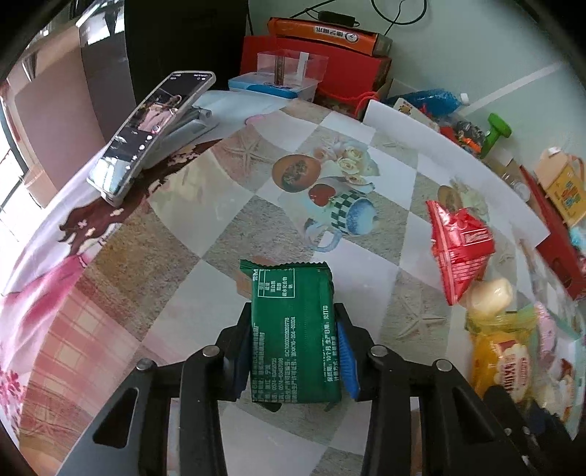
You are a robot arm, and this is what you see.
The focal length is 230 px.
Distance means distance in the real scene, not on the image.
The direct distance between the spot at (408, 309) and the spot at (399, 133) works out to 10.2 inches.
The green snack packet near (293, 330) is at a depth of 3.9 inches.
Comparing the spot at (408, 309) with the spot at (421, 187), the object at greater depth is the spot at (421, 187).
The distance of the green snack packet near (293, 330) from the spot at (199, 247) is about 3.3 inches.
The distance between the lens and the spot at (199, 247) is 5.5 inches.
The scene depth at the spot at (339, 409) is 4.1 inches.
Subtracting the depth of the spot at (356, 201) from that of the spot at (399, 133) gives 3.3 inches.
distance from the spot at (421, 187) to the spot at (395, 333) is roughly 6.2 inches
